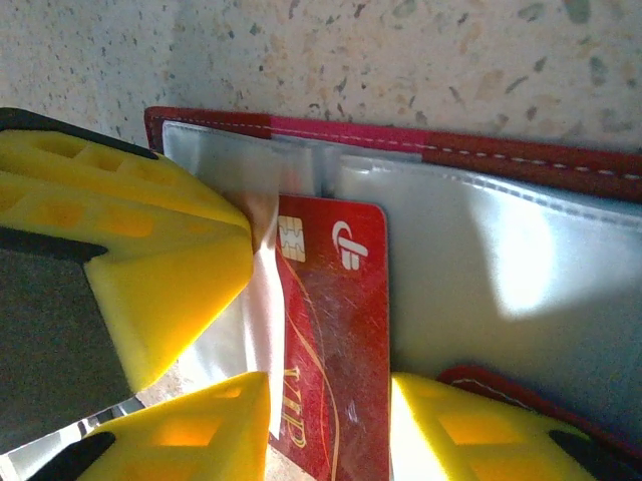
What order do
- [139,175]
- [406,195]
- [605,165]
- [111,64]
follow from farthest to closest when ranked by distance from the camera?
[111,64] → [139,175] → [406,195] → [605,165]

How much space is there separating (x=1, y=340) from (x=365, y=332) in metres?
0.072

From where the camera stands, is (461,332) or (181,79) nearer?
(461,332)

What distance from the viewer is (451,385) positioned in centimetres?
8.4

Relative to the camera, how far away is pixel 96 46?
145mm

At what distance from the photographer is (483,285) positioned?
73 millimetres

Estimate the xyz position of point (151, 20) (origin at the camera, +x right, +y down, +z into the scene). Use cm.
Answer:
(-5.2, -6.8, 11.8)

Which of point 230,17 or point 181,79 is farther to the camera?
point 181,79

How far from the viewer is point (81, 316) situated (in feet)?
0.231

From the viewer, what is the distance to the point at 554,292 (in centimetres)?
6.5

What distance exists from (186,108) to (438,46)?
0.269 feet

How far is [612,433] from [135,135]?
16.3cm

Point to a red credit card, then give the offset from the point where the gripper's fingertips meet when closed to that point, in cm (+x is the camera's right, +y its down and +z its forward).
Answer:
[336, 321], offset (0.2, -1.5, 0.6)

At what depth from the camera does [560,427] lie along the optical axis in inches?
2.51

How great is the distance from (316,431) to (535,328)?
2.97 inches

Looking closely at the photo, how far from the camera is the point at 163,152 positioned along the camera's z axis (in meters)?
0.138

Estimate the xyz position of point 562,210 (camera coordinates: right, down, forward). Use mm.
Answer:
(38, -5, 61)

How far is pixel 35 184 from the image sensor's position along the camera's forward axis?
0.079m
